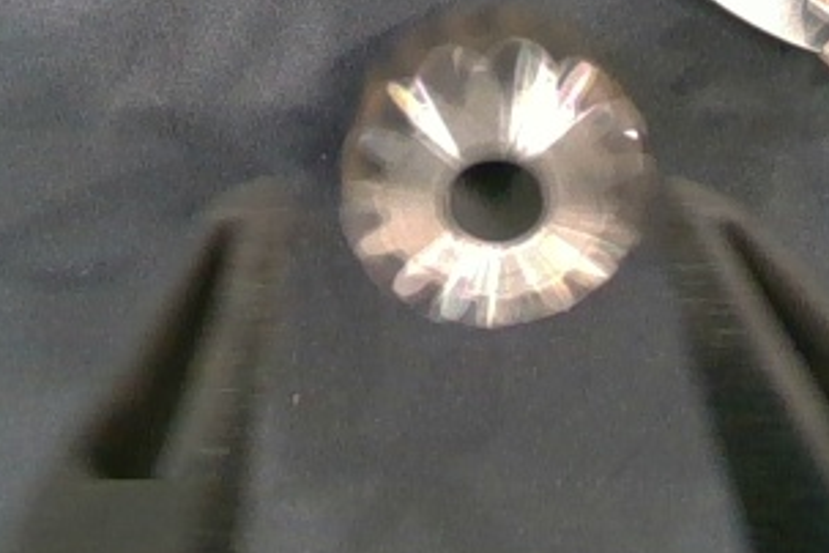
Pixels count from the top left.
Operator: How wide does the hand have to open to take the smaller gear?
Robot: 3.9 cm
